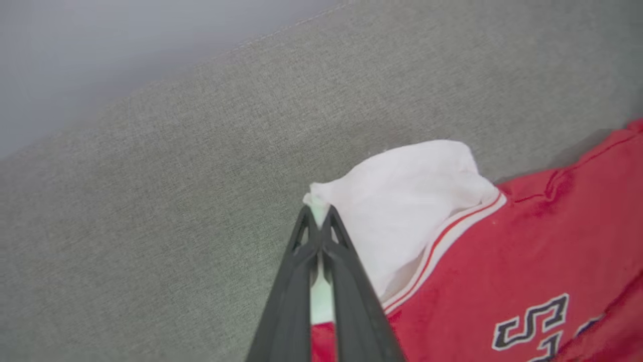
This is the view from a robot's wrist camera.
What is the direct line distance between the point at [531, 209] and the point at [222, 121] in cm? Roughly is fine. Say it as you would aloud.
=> Twenty-four centimetres.
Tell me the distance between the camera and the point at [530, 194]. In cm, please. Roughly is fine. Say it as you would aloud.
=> Seventeen centimetres.
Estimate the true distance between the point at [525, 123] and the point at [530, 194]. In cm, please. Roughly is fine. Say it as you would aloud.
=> Five centimetres.
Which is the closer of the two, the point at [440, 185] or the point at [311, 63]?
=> The point at [440, 185].
